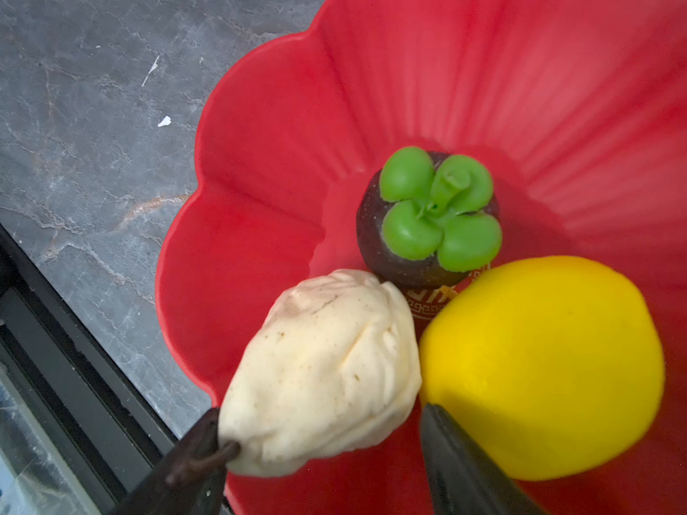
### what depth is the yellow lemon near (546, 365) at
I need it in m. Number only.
0.096

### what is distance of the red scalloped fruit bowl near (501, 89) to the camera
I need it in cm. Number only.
15.6

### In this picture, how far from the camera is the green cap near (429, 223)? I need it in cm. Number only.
10.6

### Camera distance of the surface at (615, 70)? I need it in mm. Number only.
133

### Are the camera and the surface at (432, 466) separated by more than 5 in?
no

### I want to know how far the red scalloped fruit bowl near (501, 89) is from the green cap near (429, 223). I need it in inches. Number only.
4.0

